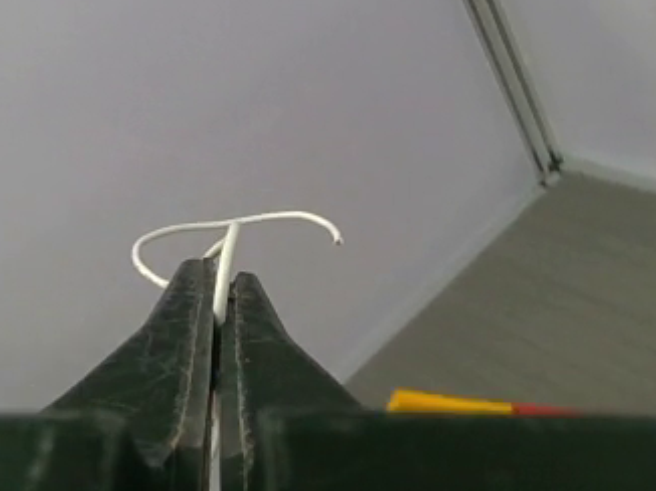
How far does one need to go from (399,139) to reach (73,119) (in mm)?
402

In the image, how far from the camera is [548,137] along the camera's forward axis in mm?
1079

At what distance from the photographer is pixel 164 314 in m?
0.115

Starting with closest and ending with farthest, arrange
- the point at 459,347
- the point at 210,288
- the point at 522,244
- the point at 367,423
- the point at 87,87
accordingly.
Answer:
the point at 367,423, the point at 210,288, the point at 87,87, the point at 459,347, the point at 522,244

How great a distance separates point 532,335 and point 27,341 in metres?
0.529

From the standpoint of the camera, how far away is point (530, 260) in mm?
954

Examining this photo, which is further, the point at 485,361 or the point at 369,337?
the point at 369,337

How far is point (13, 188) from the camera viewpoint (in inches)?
28.97

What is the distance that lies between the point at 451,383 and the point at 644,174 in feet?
1.154

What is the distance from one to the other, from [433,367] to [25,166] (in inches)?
19.14

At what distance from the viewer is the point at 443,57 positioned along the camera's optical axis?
0.969 metres

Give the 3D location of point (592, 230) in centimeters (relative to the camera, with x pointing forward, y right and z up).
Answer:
(94.7, 30.1, 1.9)

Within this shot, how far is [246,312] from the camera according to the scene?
118 mm

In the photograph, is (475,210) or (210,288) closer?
(210,288)

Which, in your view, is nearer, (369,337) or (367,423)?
(367,423)

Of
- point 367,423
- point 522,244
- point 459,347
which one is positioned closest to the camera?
point 367,423

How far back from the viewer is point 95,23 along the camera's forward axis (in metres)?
0.732

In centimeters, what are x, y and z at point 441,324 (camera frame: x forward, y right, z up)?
(94.3, 12.9, -9.1)

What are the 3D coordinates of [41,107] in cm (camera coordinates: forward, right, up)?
(72.7, -27.6, 13.3)

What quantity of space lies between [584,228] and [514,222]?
0.298 ft

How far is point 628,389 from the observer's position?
0.773 meters

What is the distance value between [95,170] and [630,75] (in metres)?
0.587

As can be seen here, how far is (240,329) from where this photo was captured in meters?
0.110
